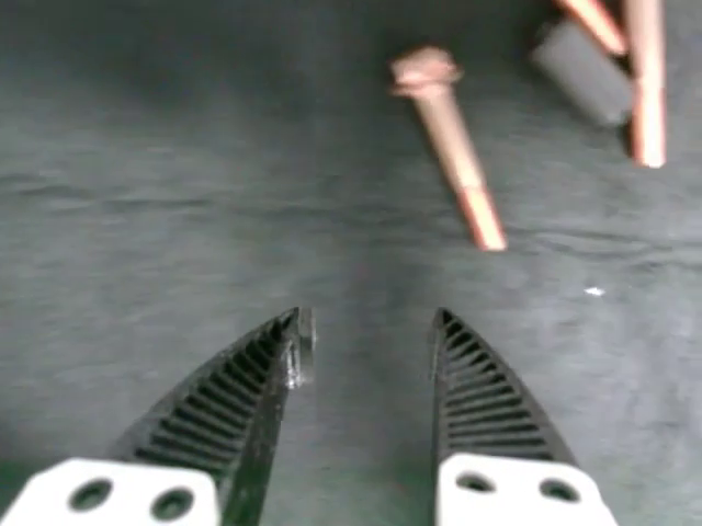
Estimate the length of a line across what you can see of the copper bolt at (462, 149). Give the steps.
True size ≈ 6.6 cm
Edge pixels: (411, 53), (497, 214)
Size in pixels = sqrt((497 - 411)^2 + (214 - 53)^2) = 183 px
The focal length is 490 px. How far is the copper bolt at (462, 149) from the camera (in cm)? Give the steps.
Depth = focal length * true size / size in pixels = 490 * 6.6 / 183 = 17.7 cm
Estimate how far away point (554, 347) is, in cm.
20.9
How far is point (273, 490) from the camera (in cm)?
23.7
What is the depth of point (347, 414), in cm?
22.1
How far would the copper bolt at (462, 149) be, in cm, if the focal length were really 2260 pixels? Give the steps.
Depth = focal length * true size / size in pixels = 2260 * 6.6 / 183 = 81.5 cm
